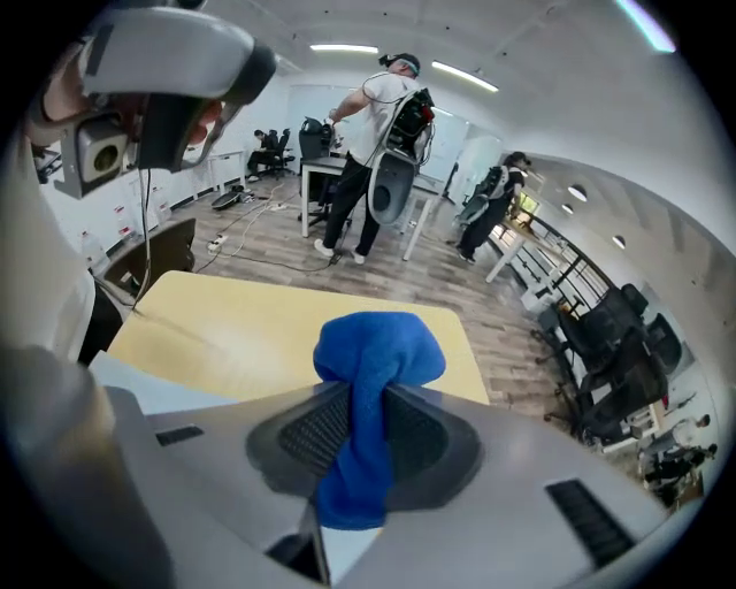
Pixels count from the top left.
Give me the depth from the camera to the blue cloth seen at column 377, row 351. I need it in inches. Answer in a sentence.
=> The blue cloth seen at column 377, row 351 has a depth from the camera of 3.5 inches.
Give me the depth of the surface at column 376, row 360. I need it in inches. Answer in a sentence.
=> The surface at column 376, row 360 has a depth from the camera of 3.5 inches.
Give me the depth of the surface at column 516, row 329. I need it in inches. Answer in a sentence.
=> The surface at column 516, row 329 has a depth from the camera of 59.4 inches.
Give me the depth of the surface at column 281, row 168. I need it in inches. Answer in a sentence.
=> The surface at column 281, row 168 has a depth from the camera of 152.5 inches.
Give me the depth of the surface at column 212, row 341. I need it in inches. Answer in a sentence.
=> The surface at column 212, row 341 has a depth from the camera of 7.4 inches.
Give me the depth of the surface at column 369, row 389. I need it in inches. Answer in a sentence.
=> The surface at column 369, row 389 has a depth from the camera of 3.3 inches.
